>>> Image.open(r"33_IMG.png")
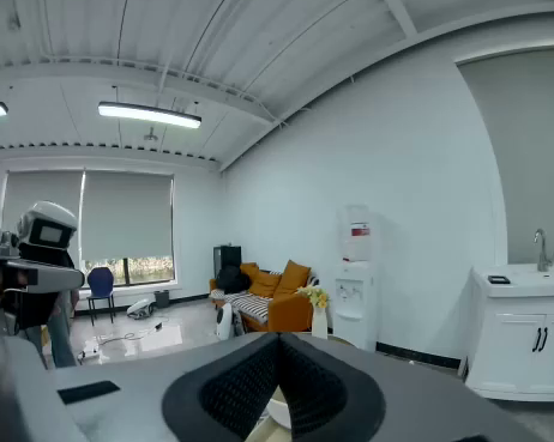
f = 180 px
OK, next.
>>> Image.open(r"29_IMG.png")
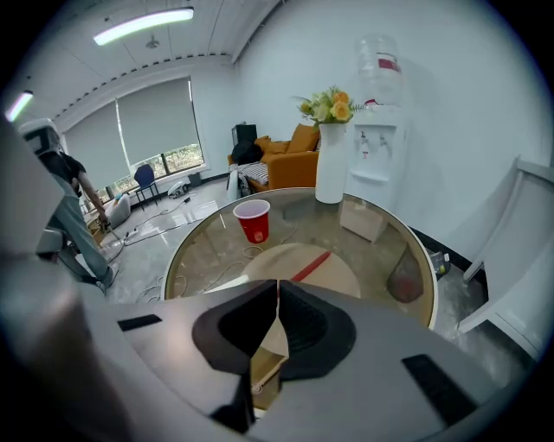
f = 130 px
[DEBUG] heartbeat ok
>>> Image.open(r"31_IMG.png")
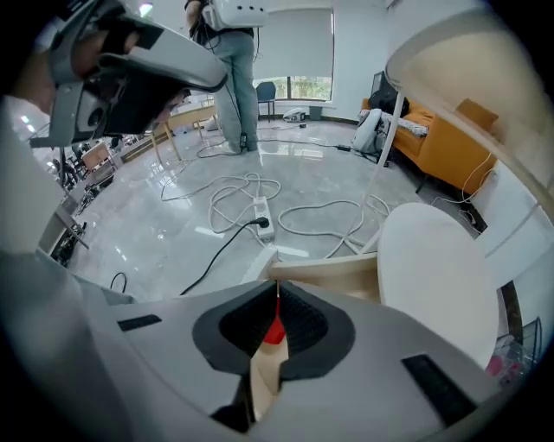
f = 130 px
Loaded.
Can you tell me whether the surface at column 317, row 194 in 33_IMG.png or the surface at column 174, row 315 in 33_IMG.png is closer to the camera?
It looks like the surface at column 317, row 194 in 33_IMG.png is nearer.
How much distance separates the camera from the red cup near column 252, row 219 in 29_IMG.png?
Maybe 0.24 m.
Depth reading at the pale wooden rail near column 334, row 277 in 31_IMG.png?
That's 0.24 m.
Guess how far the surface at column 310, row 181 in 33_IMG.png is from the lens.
It's about 2.04 m away.
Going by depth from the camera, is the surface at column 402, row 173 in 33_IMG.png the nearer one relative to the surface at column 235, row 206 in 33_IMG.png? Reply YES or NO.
YES
